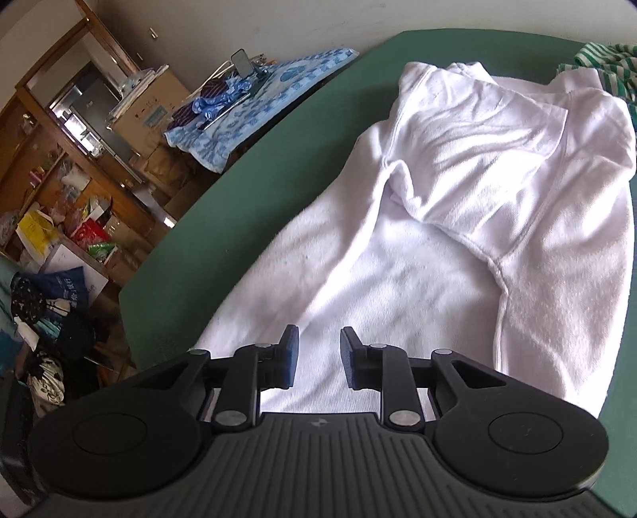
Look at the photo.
camera range to the folded sleeve seen at <477, 159> - 189 millimetres.
the blue patterned cloth seen at <259, 99> observed depth - 623 millimetres.
the blue patterned cloth seen at <259, 99> ↔ the folded sleeve seen at <477, 159> distance - 592 millimetres.
point <72, 230> / point <281, 495> distance - 2298 millimetres.
lens-to-point <149, 117> distance - 985 millimetres.
point <242, 398> depth (from camera) - 64 millimetres.
